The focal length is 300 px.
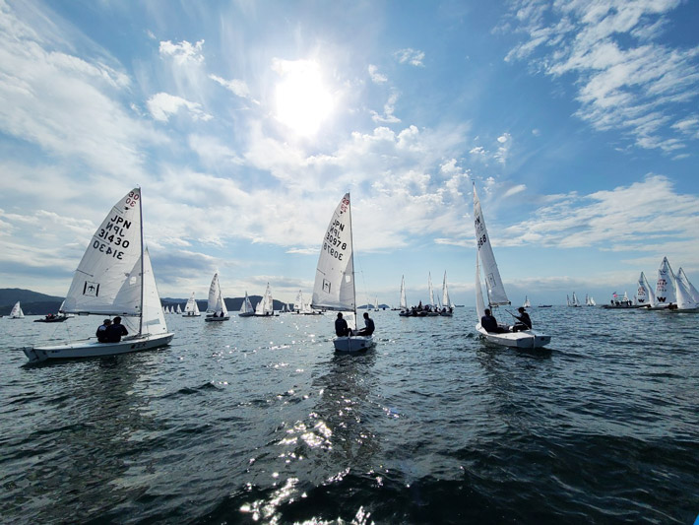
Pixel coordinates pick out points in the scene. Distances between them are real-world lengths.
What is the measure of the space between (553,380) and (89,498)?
45.2 ft

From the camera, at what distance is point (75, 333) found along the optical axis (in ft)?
131

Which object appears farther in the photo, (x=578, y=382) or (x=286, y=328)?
(x=286, y=328)

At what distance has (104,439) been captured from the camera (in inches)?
280

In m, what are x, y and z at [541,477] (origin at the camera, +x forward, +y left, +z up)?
(5.19, -3.33, -3.71)

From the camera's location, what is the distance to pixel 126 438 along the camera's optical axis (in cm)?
717

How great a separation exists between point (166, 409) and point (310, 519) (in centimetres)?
726

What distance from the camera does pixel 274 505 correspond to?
4.53m

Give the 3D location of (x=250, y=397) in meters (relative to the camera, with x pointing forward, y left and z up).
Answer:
(10.47, 3.45, -4.70)

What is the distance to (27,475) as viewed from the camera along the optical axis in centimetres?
562

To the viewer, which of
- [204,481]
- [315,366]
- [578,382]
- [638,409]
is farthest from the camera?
[315,366]

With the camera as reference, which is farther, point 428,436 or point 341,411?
point 341,411

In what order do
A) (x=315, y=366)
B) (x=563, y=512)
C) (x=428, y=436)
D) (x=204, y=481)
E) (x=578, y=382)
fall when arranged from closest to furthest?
1. (x=563, y=512)
2. (x=204, y=481)
3. (x=428, y=436)
4. (x=578, y=382)
5. (x=315, y=366)

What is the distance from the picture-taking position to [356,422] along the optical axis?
311 inches

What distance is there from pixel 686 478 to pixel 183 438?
9838 millimetres

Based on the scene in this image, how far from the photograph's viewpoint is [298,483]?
16.9 feet

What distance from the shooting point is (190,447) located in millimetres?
6633

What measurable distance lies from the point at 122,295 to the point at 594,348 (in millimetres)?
30670

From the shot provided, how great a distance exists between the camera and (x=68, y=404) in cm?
977

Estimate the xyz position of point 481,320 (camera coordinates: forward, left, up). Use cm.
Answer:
(2123, -937, -411)

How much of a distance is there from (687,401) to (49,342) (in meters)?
41.8

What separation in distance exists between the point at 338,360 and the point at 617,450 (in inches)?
503

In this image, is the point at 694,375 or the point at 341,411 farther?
the point at 694,375
